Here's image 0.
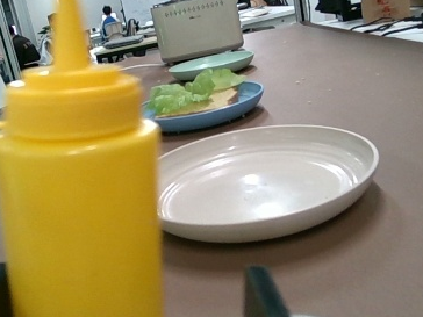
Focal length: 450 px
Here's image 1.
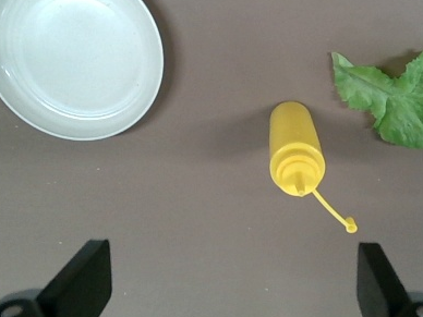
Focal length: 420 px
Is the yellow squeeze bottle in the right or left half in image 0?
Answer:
Left.
